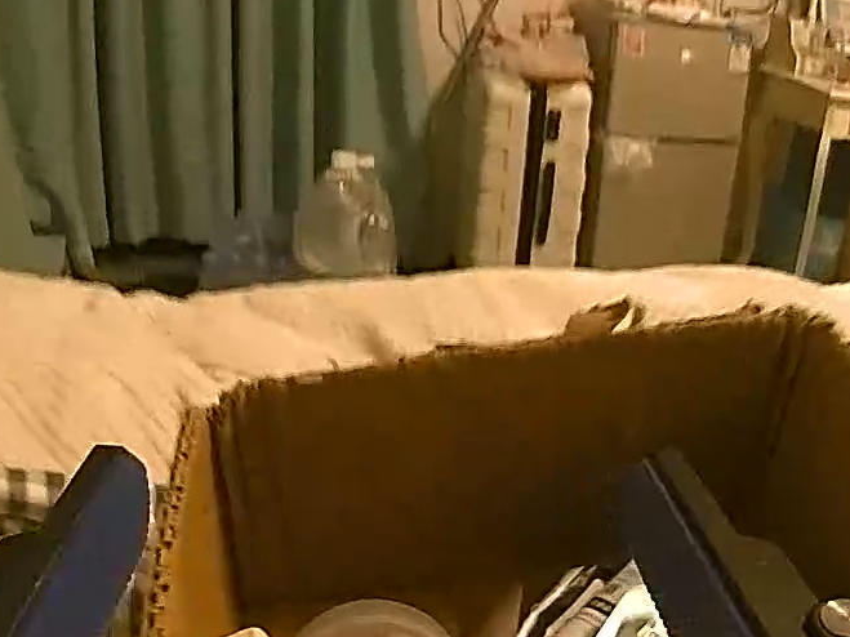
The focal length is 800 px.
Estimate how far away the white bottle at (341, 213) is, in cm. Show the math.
True size ≈ 21.9 cm
Edge pixels: (297, 213), (391, 213)
Apparent size = 391 − 297 = 94 px
Distance from the camera = focal length × true size / apparent size = 800 × 21.9 / 94 = 186.4 cm
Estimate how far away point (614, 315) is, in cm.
31.8
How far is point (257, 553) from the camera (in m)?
0.324
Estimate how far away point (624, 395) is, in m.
0.311
